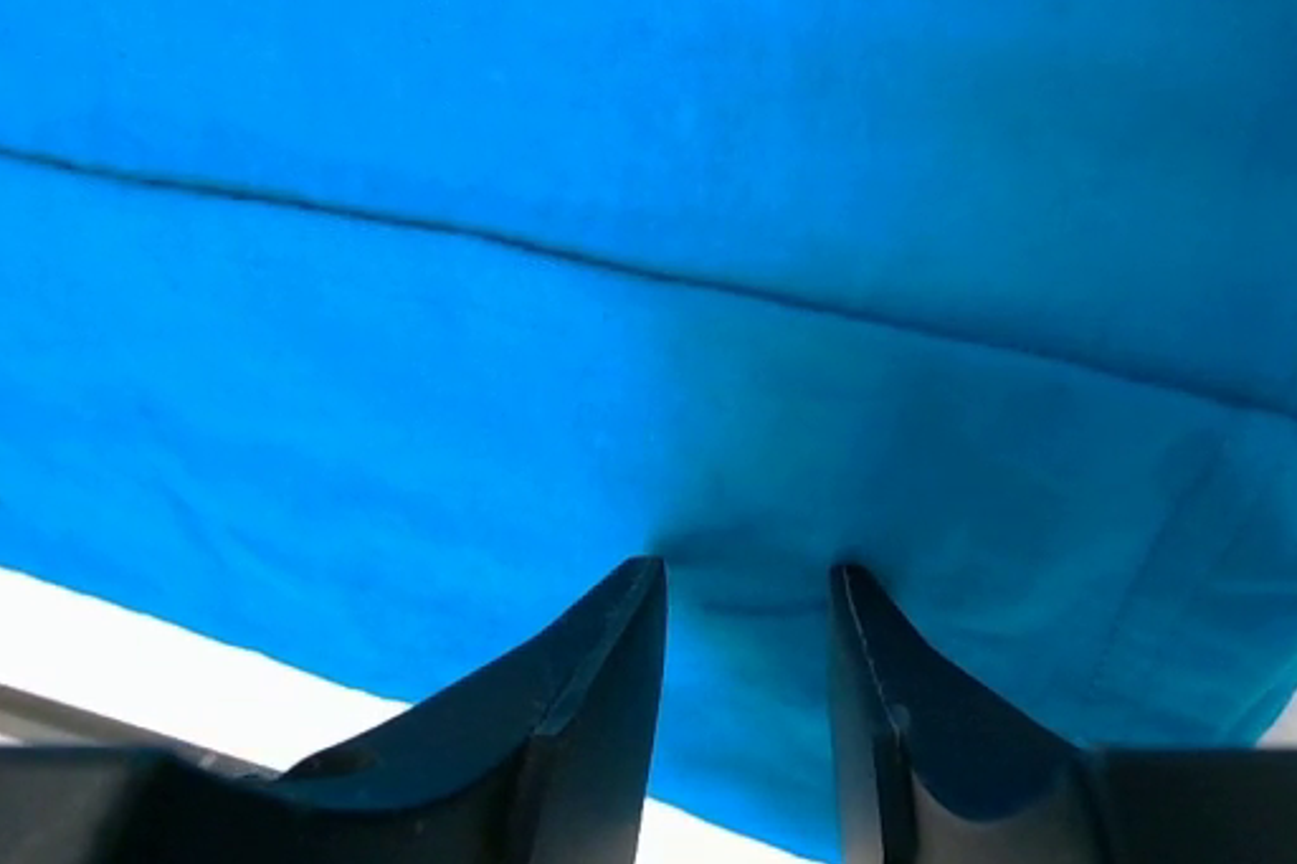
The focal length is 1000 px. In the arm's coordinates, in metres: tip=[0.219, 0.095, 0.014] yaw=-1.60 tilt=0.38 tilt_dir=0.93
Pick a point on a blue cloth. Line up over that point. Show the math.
Blue cloth: at (738, 160)
Going straight down, the gripper lands at: (752, 572)
Offset right in the picture ≈ -0.001 m
Offset up in the picture ≈ 0.063 m
Picture right, in the arm's axes = (cos(yaw), sin(yaw)) = (cos(-1.60), sin(-1.60)) = (-0.029, -1.000)
Picture up, in the arm's axes = (-sin(yaw), cos(yaw)) = (1.000, -0.029)
Move = offset right × picture right + offset up × picture up = -0.001 × (-0.029, -1.000) + 0.063 × (1.000, -0.029) = (0.063, -0.001) m
New position = tip + move = (0.219, 0.095) + (0.063, -0.001) = (0.282, 0.094) m
Length of the move = √(0.063² + (-0.001)²) = 0.063 m
Lined up before moving (within 0.02 m)? 0.063 ≥ 0.02, so no
